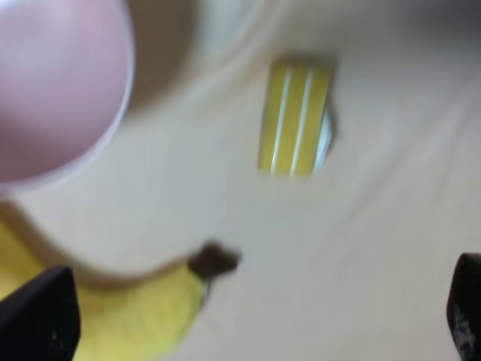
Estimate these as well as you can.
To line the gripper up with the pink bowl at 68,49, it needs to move 10.4 cm to the left.
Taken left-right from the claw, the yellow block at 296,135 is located 2.7 cm to the right.
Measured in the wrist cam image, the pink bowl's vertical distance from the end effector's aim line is 4.3 cm up.
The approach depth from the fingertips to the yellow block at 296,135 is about 14.5 cm.
